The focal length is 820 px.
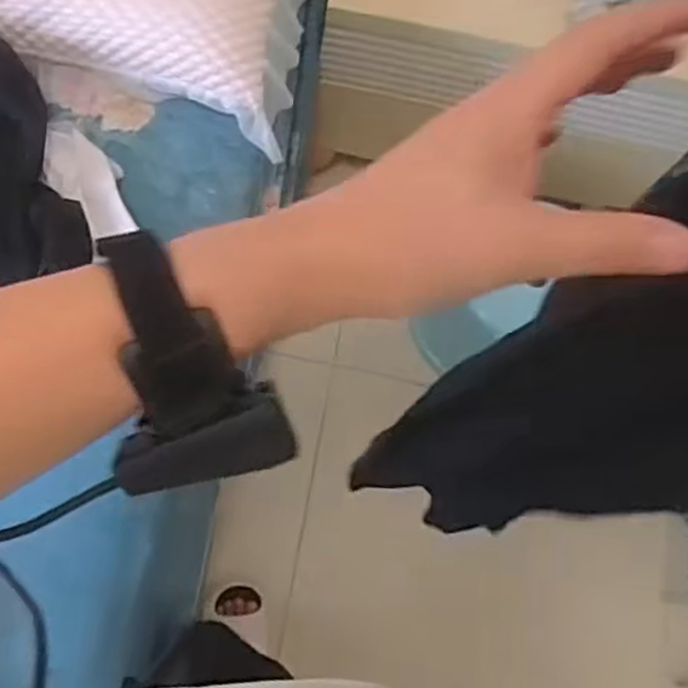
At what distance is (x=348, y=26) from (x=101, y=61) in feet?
1.199

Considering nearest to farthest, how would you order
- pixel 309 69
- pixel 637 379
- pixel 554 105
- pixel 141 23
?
1. pixel 554 105
2. pixel 637 379
3. pixel 141 23
4. pixel 309 69

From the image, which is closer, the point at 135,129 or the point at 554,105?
the point at 554,105

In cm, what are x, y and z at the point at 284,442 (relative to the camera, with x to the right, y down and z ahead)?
(-2.6, 4.0, 33.4)

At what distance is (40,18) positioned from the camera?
94.7 centimetres

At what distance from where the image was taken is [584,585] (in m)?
1.543

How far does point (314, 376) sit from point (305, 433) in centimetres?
10.6

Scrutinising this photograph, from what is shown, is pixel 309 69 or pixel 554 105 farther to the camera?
pixel 309 69

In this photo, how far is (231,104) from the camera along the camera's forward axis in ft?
3.180

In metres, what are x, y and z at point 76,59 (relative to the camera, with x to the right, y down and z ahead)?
(-0.337, -0.356, 0.986)

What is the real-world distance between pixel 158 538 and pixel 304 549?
566 mm

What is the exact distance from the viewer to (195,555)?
3.637 feet

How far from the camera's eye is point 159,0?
0.934 metres

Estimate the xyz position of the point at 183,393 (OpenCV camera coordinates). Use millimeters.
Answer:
(-61, 18, 300)

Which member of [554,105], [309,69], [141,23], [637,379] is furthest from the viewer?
[309,69]

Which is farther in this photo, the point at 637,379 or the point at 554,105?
the point at 637,379

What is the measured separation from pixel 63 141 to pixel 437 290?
0.789m

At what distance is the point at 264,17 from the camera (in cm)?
98.0

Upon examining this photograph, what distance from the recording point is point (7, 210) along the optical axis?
847 millimetres

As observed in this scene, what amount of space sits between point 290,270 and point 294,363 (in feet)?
4.084

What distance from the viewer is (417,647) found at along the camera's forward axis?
142.7 centimetres

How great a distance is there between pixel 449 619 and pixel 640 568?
35.9cm

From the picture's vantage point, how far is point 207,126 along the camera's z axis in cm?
99.2
